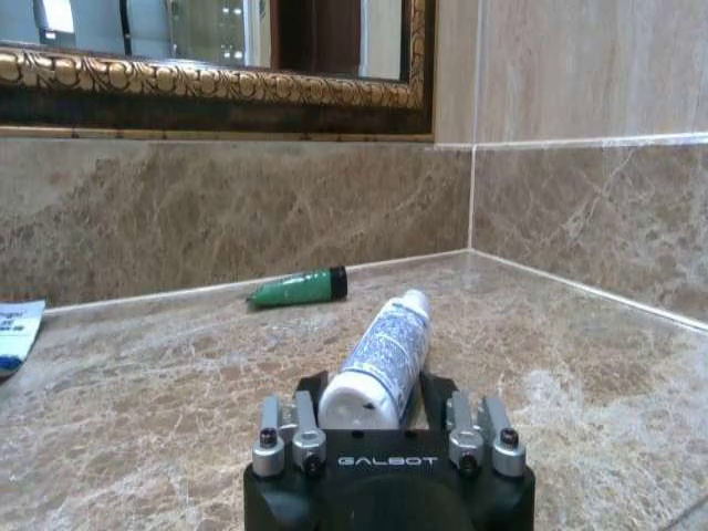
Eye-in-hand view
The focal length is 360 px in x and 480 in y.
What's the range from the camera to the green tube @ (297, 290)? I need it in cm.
~36.1 cm
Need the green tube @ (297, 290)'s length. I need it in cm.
~9.8 cm
